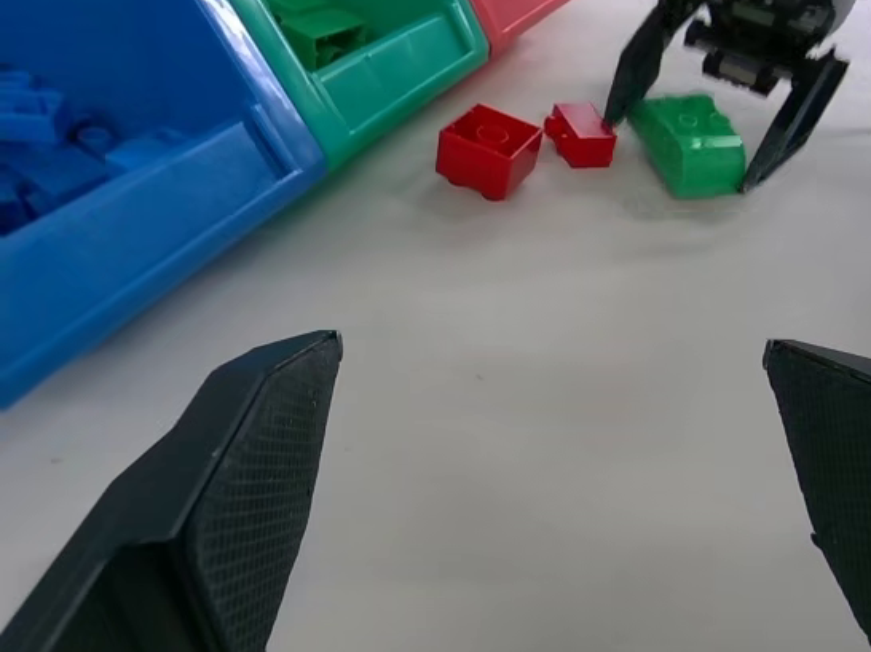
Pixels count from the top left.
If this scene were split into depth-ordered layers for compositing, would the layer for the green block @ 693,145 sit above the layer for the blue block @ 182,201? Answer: No
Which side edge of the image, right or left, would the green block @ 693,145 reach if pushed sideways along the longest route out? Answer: Left
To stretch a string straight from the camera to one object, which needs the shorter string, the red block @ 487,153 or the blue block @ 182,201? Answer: The blue block
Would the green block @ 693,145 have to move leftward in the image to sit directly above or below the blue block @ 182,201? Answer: Yes
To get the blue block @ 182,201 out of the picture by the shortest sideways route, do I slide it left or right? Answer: Left
